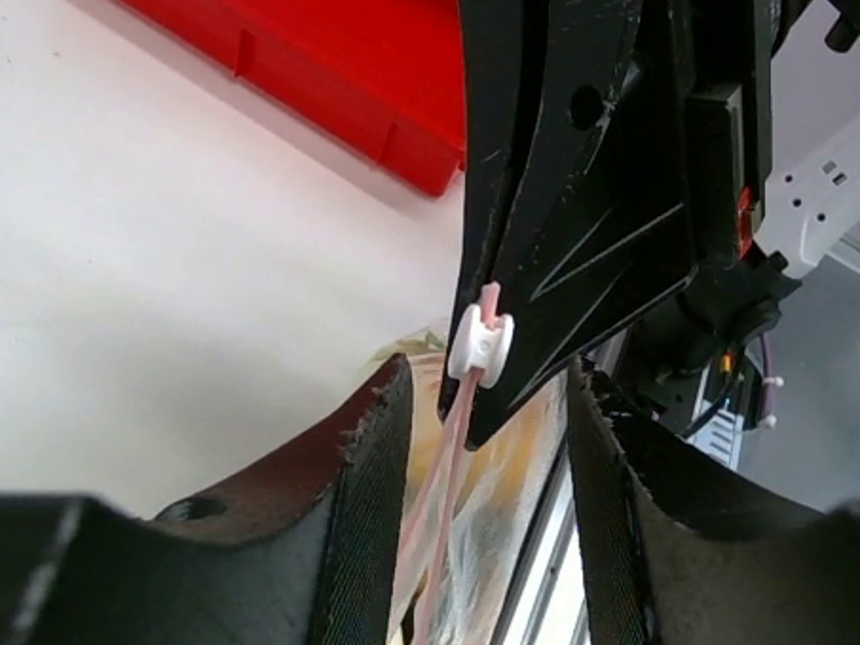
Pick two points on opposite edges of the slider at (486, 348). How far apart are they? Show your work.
True size ≈ 1.3 cm
Edge pixels: (454, 338), (508, 356)
Size in the image = √((508 − 454)² + (356 − 338)²) = 57 px
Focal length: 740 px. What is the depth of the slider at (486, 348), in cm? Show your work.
Depth = focal length × true size / size in the image = 740 × 1.3 / 57 = 16.9 cm
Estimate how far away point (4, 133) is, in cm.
52.9
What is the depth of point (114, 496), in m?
0.41
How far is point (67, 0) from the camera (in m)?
0.63
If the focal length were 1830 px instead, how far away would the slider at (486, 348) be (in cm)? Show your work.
Depth = focal length × true size / size in the image = 1830 × 1.3 / 57 = 41.7 cm
